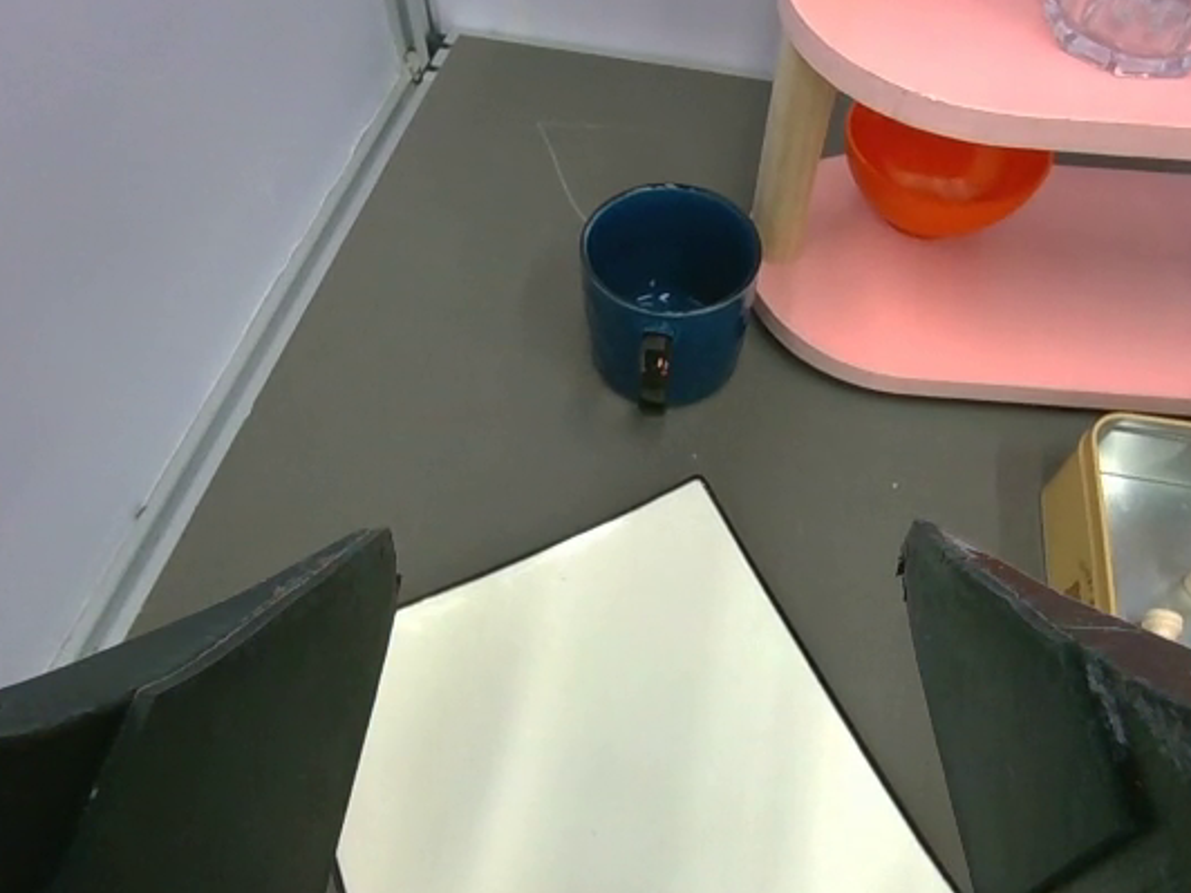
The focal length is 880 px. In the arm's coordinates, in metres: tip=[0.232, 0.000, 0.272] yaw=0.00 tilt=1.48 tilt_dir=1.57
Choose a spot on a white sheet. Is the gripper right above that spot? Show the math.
White sheet: pixel (630, 771)
Going straight down, the gripper lands at: (630, 833)
Gap right in the image ≈ -0.001 m
Gap up in the image ≈ 0.024 m
Image right, in the arm's axes = (cos(yaw), sin(yaw)) = (cos(0.00), sin(0.00)) = (1.000, 0.000)
Image up, in the arm's axes = (-sin(yaw), cos(yaw)) = (0.000, 1.000)
Move = gap right × image right + gap up × image up = -0.001 × (1.000, 0.000) + 0.024 × (0.000, 1.000) = (-0.001, 0.024) m
Target = tip + move = (0.232, 0.000) + (-0.001, 0.024) = (0.231, 0.024) m
Distance to move = √((-0.001)² + 0.024²) = 0.024 m
Lined up (within 0.02 m)? 0.024 ≥ 0.02, so no
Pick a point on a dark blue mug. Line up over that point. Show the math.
Dark blue mug: pixel (670, 289)
Going straight down, the gripper lands at: (630, 833)
Gap right in the image ≈ 0.018 m
Gap up in the image ≈ 0.279 m
Image right, in the arm's axes = (cos(yaw), sin(yaw)) = (cos(0.00), sin(0.00)) = (1.000, 0.000)
Image up, in the arm's axes = (-sin(yaw), cos(yaw)) = (0.000, 1.000)
Move = gap right × image right + gap up × image up = 0.018 × (1.000, 0.000) + 0.279 × (0.000, 1.000) = (0.018, 0.279) m
Target = tip + move = (0.232, 0.000) + (0.018, 0.279) = (0.250, 0.279) m
Distance to move = √(0.018² + 0.279²) = 0.280 m
Lined up before the move (within 0.02 m)? 0.280 ≥ 0.02, so no
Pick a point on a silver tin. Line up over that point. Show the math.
Silver tin: pixel (1077, 502)
Going straight down, the gripper lands at: (630, 833)
Gap right in the image ≈ 0.206 m
Gap up in the image ≈ 0.138 m
Image right, in the arm's axes = (cos(yaw), sin(yaw)) = (cos(0.00), sin(0.00)) = (1.000, 0.000)
Image up, in the arm's axes = (-sin(yaw), cos(yaw)) = (0.000, 1.000)
Move = gap right × image right + gap up × image up = 0.206 × (1.000, 0.000) + 0.138 × (0.000, 1.000) = (0.206, 0.138) m
Target = tip + move = (0.232, 0.000) + (0.206, 0.138) = (0.438, 0.138) m
Distance to move = √(0.206² + 0.138²) = 0.248 m
Lined up before the move (within 0.02 m)? 0.248 ≥ 0.02, so no
